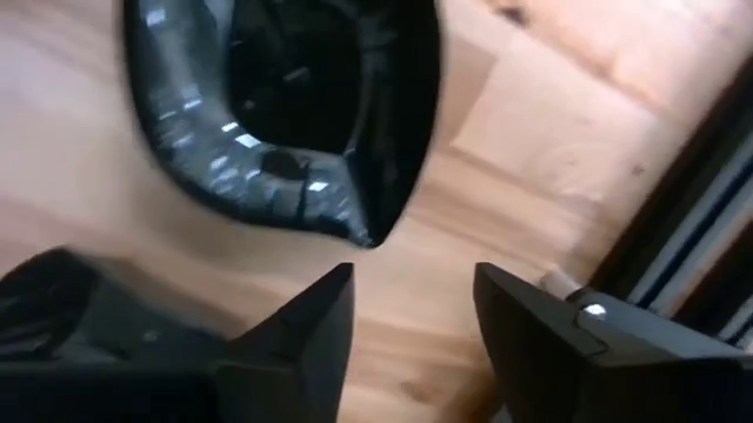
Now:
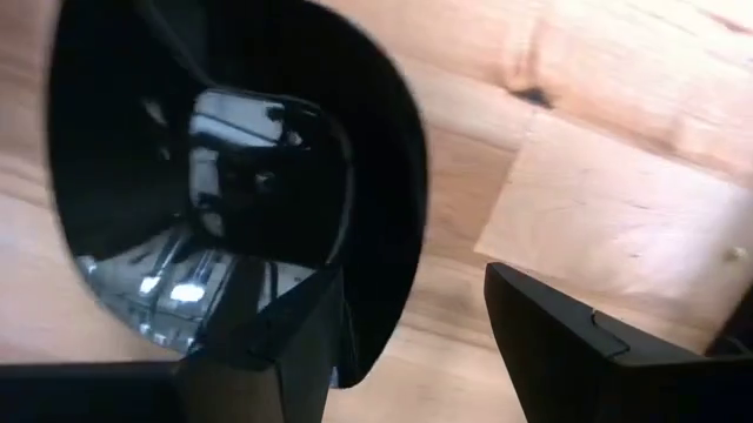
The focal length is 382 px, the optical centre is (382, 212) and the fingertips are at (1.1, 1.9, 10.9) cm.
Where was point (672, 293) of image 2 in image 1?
[595, 197]
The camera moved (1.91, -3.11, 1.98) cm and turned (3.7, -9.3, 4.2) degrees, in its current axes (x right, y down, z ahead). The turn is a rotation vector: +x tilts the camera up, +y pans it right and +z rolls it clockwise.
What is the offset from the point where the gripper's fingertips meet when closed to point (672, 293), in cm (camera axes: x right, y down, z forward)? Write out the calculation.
In image 1: (595, 197)
Lens distortion: small
With the camera's turn undone = (595, 197) rotated by (-3.7, 9.3, -4.2) degrees = (684, 202)
Shift in y = 202 − 293 = -91 px
Pixels from centre = 202 − 212 = -10 px
Depth = (focal length × move down − pixels from centre × move ahead) / shift = (382 × (-3.11) − (-10) × 1.98) / (-91) = (-1188.02 − (-19.8)) / (-91) = -1168.22 / (-91) = 12.8 cm
Right of the camera = (x − centre x) × depth / focal length = (672 − 382) × 12.8 / 382 = 9.7 cm
Down from the camera = (y − centre y) × depth / focal length = (293 − 212) × 12.8 / 382 = 2.7 cm
From the fingertips = (right, down, depth) − fingertips = (9.7, 2.7, 12.8) − (1.1, 1.9, 10.9) = (8.6, 0.8, 1.9) cm
Would the fingertips close on that exact spot? no
